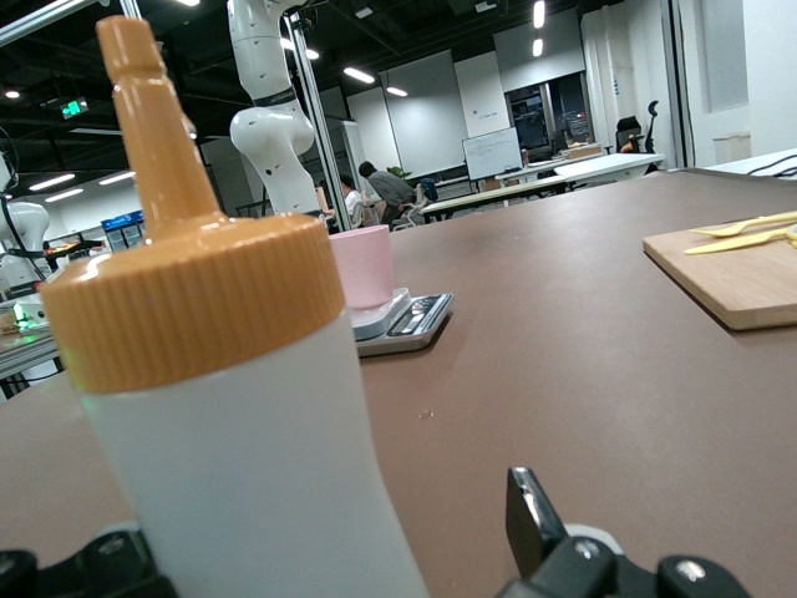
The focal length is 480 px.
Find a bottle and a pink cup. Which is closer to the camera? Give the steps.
Bottle: pixel (206, 341), depth ≈ 7.6 cm
Pink cup: pixel (364, 256), depth ≈ 52.4 cm
Comparison: 7.6 < 52.4
Closer to the camera: bottle
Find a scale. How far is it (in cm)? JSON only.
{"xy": [396, 327], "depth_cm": 50.2}
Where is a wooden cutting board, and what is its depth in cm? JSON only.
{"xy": [745, 287], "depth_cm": 39.5}
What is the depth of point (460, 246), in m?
1.053
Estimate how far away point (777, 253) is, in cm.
45.9
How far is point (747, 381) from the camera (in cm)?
28.8
